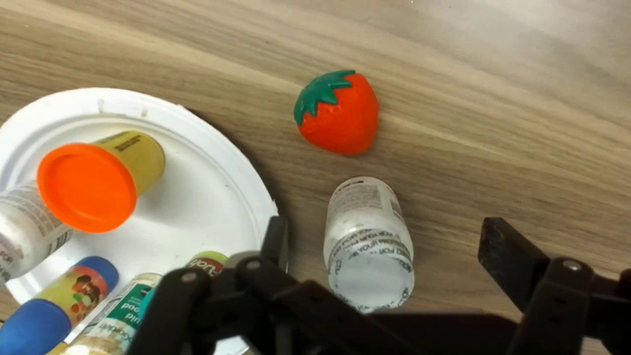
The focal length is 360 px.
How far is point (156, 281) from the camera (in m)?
0.266
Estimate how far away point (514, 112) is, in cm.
21.5
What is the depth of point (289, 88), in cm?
22.1
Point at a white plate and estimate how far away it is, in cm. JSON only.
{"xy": [204, 211], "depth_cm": 25.3}
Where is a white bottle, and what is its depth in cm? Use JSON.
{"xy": [368, 248], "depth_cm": 16.1}
